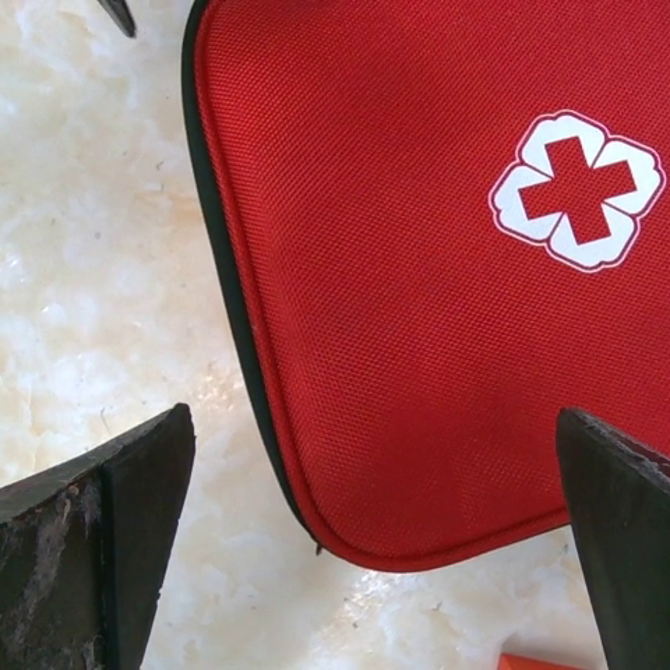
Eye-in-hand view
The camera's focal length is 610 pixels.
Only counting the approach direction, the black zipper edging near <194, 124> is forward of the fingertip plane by 4.4in.
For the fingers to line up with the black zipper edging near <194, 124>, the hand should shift 2.5in left.
